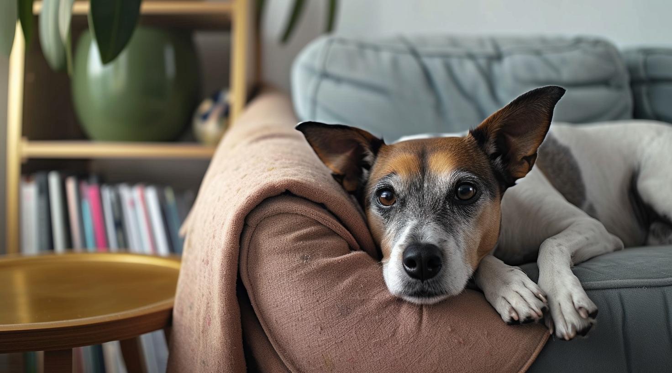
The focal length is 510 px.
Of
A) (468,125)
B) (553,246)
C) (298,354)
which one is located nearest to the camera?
(298,354)

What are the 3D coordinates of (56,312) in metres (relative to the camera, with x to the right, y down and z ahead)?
(-0.61, 0.27, 1.11)

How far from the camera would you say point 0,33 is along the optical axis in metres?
1.07

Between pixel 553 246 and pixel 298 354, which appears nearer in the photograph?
pixel 298 354

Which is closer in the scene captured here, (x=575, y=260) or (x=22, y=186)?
(x=575, y=260)

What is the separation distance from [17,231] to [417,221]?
5.41 ft

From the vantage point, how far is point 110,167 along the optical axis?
2.61 meters

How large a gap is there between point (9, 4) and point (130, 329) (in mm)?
725

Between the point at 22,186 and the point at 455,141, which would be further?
the point at 22,186

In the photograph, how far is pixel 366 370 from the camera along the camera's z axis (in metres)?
0.88

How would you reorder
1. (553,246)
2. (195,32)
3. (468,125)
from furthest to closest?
(195,32) → (468,125) → (553,246)

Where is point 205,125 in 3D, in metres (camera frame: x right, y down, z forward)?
(-0.56, -0.26, 2.20)

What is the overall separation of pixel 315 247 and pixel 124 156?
1.44 metres

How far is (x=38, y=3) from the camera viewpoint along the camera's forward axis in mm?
2031

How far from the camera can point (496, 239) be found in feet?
3.94

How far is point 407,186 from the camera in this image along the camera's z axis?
1.13 m

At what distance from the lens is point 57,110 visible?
2.36 meters

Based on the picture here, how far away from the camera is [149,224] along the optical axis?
2.10 meters

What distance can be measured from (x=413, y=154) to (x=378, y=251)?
237 millimetres

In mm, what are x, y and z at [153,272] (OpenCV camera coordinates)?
(-526, 248, 1478)

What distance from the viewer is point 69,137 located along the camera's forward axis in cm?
252

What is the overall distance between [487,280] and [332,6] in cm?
169

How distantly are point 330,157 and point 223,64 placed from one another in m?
1.64
